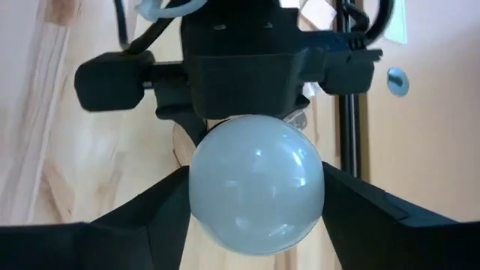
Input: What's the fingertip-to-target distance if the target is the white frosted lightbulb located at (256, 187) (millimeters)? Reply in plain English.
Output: The fingertips are 19 millimetres from the white frosted lightbulb located at (256, 187).
